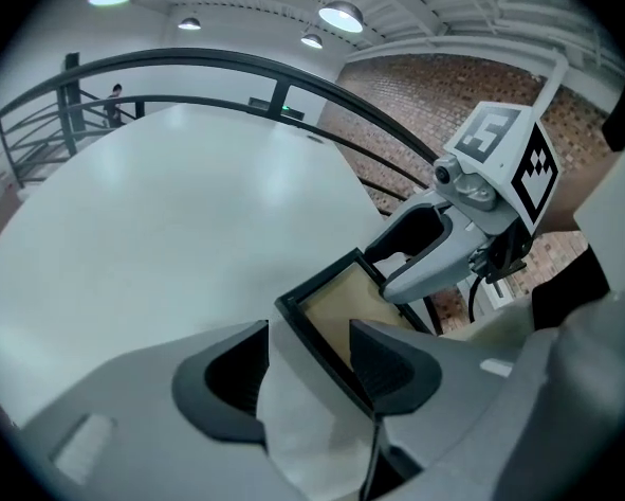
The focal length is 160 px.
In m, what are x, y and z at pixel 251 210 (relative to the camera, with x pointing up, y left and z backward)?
(0.047, 0.072, -0.176)

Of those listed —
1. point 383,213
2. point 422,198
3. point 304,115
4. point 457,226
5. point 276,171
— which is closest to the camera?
point 457,226

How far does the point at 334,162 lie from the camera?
1.294 feet

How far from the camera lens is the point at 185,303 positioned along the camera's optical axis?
9.6 cm

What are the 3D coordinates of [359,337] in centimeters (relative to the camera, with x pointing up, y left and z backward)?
(-5.0, -2.7, -8.4)

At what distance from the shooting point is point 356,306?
0.144m

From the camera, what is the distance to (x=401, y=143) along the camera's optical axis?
5.711ft

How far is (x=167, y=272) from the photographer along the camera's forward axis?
10.0 cm

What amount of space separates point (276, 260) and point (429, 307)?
5.673 ft

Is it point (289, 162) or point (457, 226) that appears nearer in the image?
point (457, 226)

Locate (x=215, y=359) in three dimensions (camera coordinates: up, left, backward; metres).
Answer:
(-0.037, 0.033, -0.043)

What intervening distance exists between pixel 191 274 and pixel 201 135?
0.324 metres

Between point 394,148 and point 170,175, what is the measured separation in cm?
254.3

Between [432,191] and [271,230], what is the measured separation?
0.177 metres

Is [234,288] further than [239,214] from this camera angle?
No

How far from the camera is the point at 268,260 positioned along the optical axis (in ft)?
0.482

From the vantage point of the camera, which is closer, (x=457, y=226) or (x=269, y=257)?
(x=457, y=226)

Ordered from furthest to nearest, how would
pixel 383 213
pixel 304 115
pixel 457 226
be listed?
pixel 304 115
pixel 383 213
pixel 457 226

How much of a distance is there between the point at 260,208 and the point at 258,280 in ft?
0.311

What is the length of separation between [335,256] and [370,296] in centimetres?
5.9

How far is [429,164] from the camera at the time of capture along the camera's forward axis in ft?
4.576

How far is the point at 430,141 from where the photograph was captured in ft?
4.385

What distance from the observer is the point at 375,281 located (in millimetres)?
167
